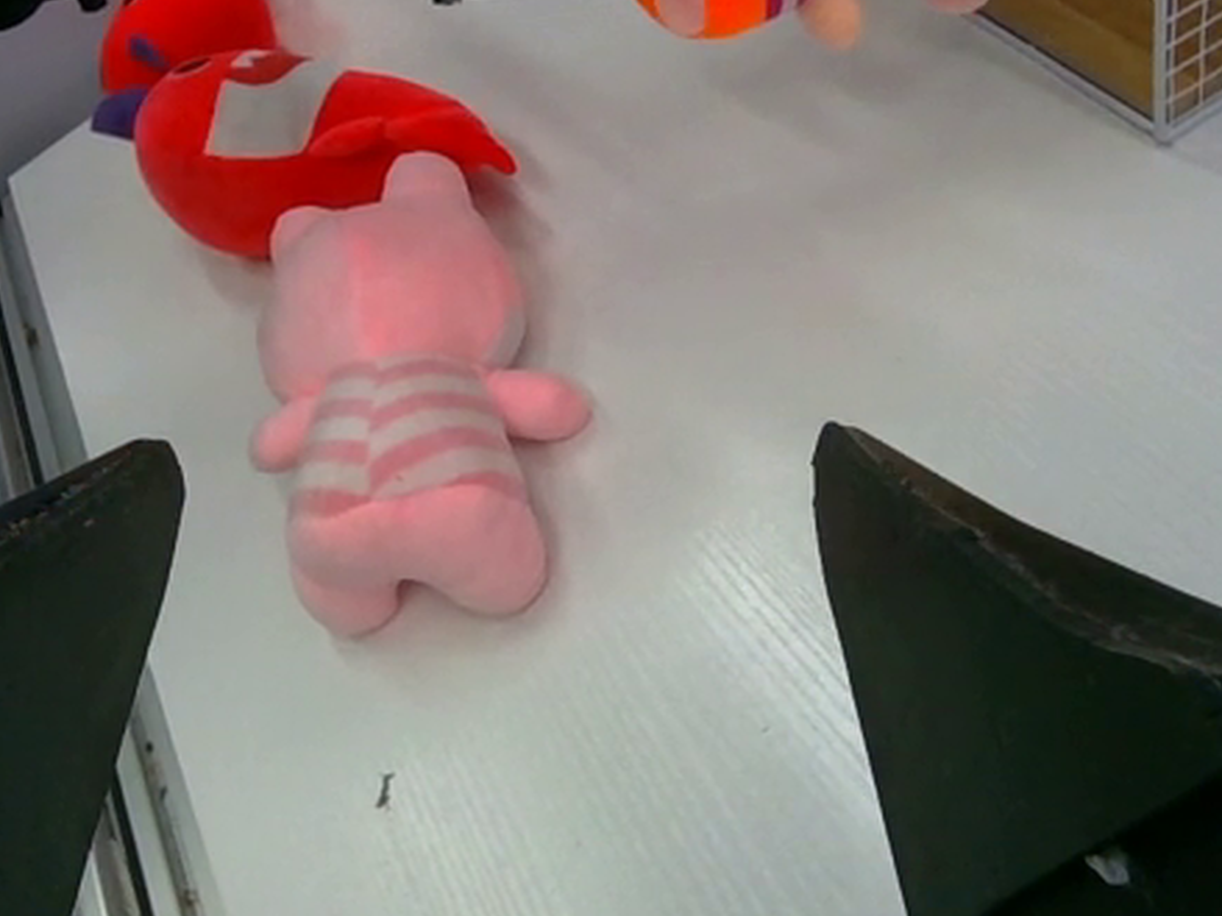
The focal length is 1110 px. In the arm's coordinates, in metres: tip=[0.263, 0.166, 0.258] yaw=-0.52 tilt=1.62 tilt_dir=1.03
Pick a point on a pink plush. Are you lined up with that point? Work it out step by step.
Pink plush: pixel (393, 327)
Where the gripper would land if lowered vertically: (817, 909)
Gap right in the image ≈ -0.114 m
Gap up in the image ≈ 0.199 m
Image right, in the arm's axes = (cos(yaw), sin(yaw)) = (cos(-0.52), sin(-0.52)) = (0.868, -0.497)
Image up, in the arm's axes = (-sin(yaw), cos(yaw)) = (0.497, 0.868)
Move = gap right * image right + gap up * image up = -0.114 * (0.868, -0.497) + 0.199 * (0.497, 0.868) = (0.000, 0.229) m
Goal = tip + move = (0.263, 0.166) + (0.000, 0.229) = (0.263, 0.395) m
Length of the move = sqrt(0.000^2 + 0.229^2) = 0.229 m
Lined up (within 0.02 m)? 0.229 >= 0.02, so no
